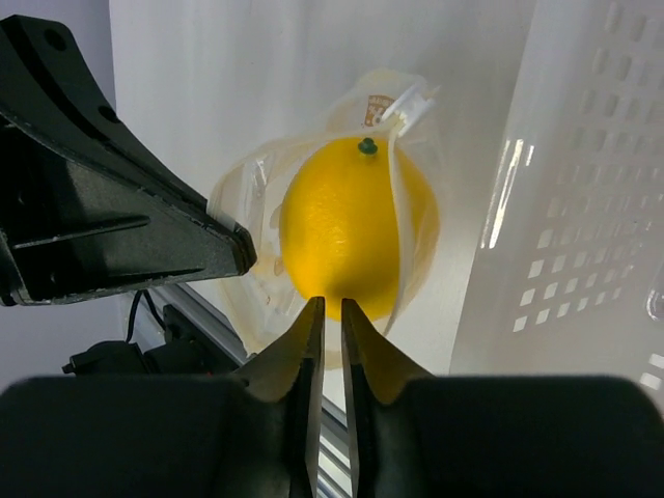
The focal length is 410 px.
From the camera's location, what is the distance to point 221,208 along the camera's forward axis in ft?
0.471

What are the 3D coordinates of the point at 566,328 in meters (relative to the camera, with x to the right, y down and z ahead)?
(0.093, 0.030, 0.163)

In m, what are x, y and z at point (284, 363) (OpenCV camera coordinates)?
(-0.011, 0.024, 0.087)

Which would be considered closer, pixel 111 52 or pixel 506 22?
pixel 506 22

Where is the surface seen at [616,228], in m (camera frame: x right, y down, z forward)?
(0.109, -0.010, 0.156)

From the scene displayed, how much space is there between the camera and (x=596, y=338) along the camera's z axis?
18.4 cm

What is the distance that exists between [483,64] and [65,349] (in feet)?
2.586

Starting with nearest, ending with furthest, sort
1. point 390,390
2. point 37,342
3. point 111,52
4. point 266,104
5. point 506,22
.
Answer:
1. point 390,390
2. point 506,22
3. point 266,104
4. point 111,52
5. point 37,342

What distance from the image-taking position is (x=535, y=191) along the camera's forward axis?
0.118 m

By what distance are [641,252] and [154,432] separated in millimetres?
209

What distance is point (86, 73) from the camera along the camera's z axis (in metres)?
0.157

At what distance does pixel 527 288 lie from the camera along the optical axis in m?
0.135

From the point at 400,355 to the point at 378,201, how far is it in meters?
0.060

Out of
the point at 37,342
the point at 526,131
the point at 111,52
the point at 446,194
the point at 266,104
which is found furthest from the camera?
the point at 37,342

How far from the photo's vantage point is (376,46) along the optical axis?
260mm

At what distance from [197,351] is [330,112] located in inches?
14.13

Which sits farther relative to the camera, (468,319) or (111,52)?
(111,52)

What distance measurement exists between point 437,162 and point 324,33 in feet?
0.427

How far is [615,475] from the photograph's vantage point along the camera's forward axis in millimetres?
30

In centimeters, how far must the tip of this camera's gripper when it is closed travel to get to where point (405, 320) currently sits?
14.9

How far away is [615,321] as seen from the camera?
0.189 m

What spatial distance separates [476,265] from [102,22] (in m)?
0.670

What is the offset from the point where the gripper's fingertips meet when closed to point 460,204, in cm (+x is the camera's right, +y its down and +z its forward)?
(7.5, -4.8, 9.1)

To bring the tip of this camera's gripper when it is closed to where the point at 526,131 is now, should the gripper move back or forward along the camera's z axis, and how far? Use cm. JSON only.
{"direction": "back", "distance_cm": 3.7}

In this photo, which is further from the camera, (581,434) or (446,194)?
(446,194)

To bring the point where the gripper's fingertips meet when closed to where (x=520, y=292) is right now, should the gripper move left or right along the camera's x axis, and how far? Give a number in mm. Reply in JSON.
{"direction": "right", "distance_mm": 62}

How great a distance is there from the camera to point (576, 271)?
5.89 inches
